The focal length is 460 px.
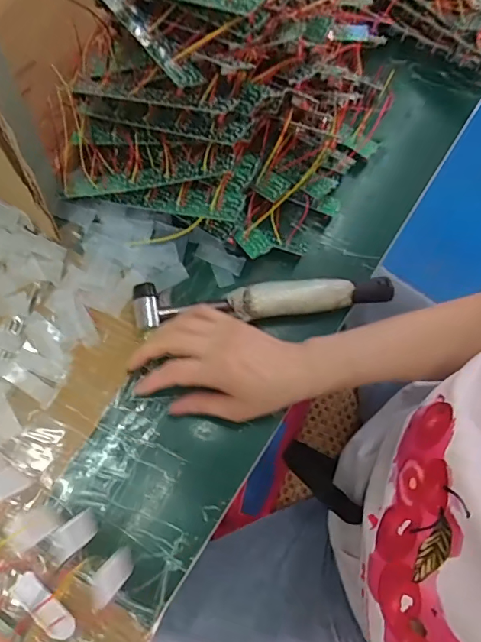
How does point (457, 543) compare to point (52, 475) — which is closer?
point (457, 543)

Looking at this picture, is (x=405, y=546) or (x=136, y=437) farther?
(x=136, y=437)

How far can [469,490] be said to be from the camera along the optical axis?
0.27 meters

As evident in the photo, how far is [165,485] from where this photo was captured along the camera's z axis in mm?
381

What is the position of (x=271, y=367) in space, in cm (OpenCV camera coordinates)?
(2.3, 3.9, 37.2)

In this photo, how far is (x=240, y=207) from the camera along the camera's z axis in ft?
1.30

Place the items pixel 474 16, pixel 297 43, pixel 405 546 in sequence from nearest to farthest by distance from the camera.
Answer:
pixel 405 546, pixel 297 43, pixel 474 16

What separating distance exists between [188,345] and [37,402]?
14.6 centimetres

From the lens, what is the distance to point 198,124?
0.40m

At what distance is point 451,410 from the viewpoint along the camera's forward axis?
31.5cm

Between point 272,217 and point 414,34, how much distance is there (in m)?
0.28

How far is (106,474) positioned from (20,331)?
0.15m

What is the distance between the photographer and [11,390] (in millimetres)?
376

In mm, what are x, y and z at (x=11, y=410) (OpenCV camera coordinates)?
(-200, 79, 371)

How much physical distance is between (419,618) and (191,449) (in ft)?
0.69

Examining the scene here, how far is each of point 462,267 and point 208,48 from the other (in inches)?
51.22

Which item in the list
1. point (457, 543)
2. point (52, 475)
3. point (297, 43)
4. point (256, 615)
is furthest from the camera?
point (256, 615)

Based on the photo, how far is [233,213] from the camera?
1.300 ft

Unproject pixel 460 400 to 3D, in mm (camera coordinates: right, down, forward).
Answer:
(143, 55, 317)

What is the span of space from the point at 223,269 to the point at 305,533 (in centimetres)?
33.8

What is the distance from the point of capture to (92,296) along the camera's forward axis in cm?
41.8

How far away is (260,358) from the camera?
1.213 ft
